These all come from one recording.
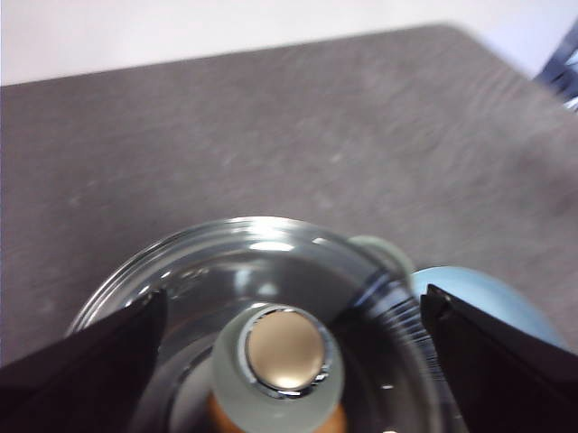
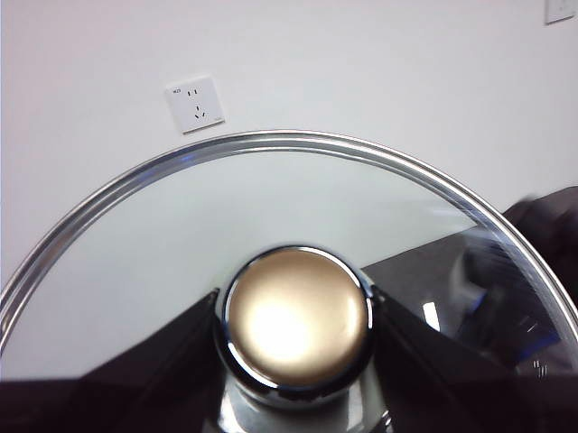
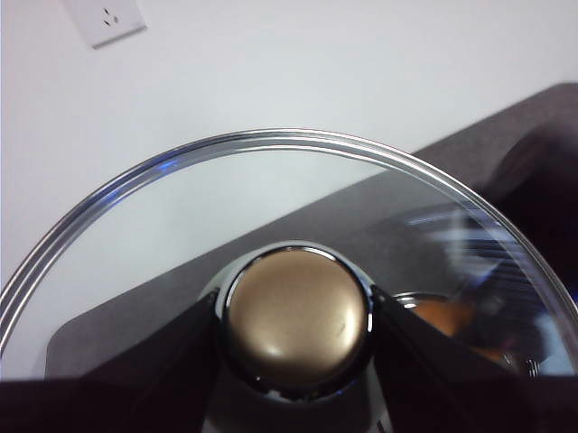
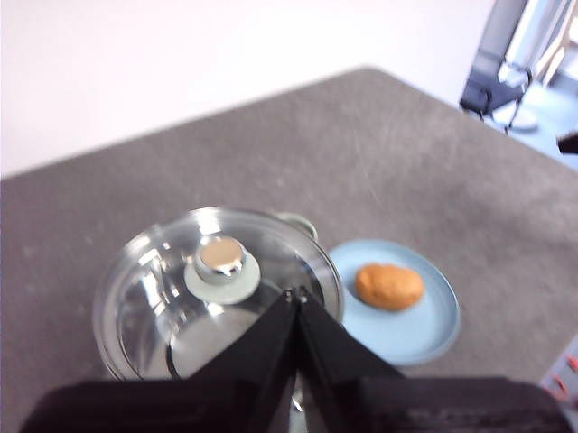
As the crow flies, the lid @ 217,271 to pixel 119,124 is 570 mm.
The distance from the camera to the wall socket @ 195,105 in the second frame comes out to 692 mm.
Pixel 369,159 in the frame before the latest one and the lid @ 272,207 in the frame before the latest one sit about 559 mm from each other.
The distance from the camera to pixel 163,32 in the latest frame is 757 mm.
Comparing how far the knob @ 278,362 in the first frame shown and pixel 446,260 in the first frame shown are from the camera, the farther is pixel 446,260 in the first frame shown.
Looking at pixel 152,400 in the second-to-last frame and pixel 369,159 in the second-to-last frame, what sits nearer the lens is pixel 152,400 in the second-to-last frame.
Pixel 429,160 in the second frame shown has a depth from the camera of 1005 mm.
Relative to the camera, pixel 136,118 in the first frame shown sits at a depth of 549 mm.
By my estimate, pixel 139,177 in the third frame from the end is 185 mm from the camera.
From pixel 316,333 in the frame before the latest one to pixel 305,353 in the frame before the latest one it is 6 mm.
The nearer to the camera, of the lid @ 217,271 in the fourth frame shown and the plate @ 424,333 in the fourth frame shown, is the lid.
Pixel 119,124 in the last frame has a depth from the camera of 809 mm.
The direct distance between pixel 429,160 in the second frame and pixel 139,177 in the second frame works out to 918 mm.
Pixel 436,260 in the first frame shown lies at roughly 500 mm from the camera.
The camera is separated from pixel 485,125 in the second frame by 1009 mm.
